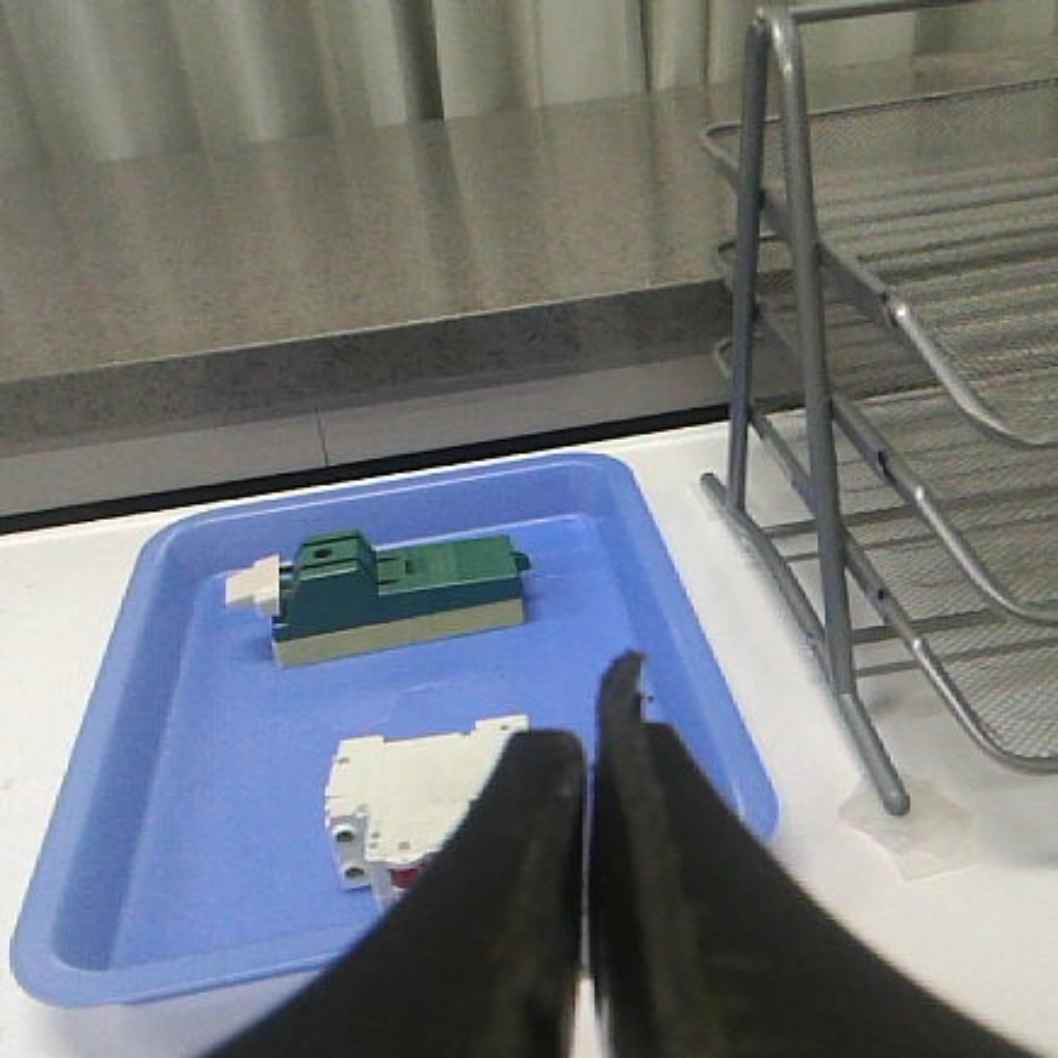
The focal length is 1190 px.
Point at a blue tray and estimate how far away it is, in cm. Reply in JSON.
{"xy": [185, 867], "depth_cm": 45.8}
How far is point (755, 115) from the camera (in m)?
0.482
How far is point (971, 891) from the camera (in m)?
0.415
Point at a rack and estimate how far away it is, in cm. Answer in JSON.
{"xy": [1005, 277], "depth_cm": 48.7}
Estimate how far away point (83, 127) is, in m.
1.148
